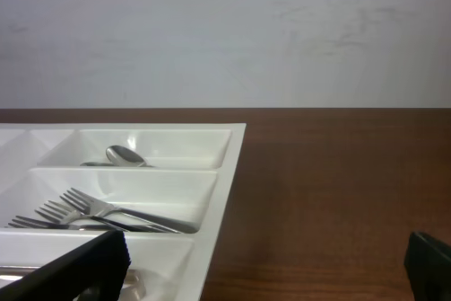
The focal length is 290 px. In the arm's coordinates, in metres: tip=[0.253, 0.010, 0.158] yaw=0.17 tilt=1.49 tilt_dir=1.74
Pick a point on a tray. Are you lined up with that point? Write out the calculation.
Tray: at (187, 202)
Going straight down, the gripper lands: below the image
Gap right in the image ~ -0.098 m
Gap up in the image ~ 0.204 m
Image right, in the arm's axes = (cos(yaw), sin(yaw)) = (cos(0.17), sin(0.17)) = (0.986, 0.169)
Image up, in the arm's axes = (-sin(yaw), cos(yaw)) = (-0.169, 0.986)
Move = gap right * image right + gap up * image up = -0.098 * (0.986, 0.169) + 0.204 * (-0.169, 0.986) = (-0.131, 0.185) m
New position = tip + move = (0.253, 0.010) + (-0.131, 0.185) = (0.122, 0.195) m
Distance to move = sqrt((-0.131)**2 + 0.185**2) = 0.227 m
Lined up (within 0.02 m)? 0.227 >= 0.02, so no
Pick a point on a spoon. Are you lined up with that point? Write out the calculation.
Spoon: at (124, 157)
Going straight down, the gripper lands: below the image
Gap right in the image ~ -0.217 m
Gap up in the image ~ 0.302 m
Image right, in the arm's axes = (cos(yaw), sin(yaw)) = (cos(0.17), sin(0.17)) = (0.986, 0.169)
Image up, in the arm's axes = (-sin(yaw), cos(yaw)) = (-0.169, 0.986)
Move = gap right * image right + gap up * image up = -0.217 * (0.986, 0.169) + 0.302 * (-0.169, 0.986) = (-0.265, 0.261) m
New position = tip + move = (0.253, 0.010) + (-0.265, 0.261) = (-0.012, 0.271) m
Distance to move = sqrt((-0.265)**2 + 0.261**2) = 0.372 m
Lined up (within 0.02 m)? 0.372 >= 0.02, so no
